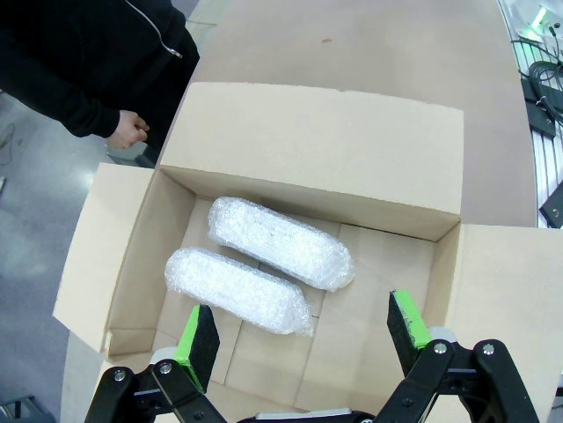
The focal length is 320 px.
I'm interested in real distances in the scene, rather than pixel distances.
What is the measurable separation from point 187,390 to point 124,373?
2.4 cm

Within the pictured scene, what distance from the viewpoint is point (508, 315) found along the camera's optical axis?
0.224 metres

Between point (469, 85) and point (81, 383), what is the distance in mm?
2052

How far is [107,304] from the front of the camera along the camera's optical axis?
330 millimetres

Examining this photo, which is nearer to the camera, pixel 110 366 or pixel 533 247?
pixel 533 247

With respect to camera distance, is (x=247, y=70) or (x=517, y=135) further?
(x=247, y=70)

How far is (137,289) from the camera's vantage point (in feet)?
1.215

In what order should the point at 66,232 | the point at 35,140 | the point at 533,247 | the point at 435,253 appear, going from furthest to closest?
1. the point at 35,140
2. the point at 66,232
3. the point at 435,253
4. the point at 533,247

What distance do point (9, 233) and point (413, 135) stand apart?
2731 millimetres

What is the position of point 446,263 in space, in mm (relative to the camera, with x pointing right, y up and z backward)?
(175, -51, -302)

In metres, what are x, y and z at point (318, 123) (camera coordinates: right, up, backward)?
(0.040, 0.098, -0.331)

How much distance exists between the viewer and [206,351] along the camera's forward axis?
0.394ft

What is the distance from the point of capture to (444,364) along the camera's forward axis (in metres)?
0.078

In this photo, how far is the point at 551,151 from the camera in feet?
1.612

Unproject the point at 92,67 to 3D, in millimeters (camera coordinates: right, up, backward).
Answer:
(-390, 305, -529)

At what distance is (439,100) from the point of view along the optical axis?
1.399 feet

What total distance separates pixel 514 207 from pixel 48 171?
8.381ft

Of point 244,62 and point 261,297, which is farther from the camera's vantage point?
point 244,62

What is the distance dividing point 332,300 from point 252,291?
10.8 cm

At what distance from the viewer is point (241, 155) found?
341 millimetres

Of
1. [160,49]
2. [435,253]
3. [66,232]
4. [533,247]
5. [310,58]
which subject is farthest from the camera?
[66,232]

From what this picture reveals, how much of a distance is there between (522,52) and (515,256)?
689 mm

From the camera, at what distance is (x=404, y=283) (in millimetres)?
362
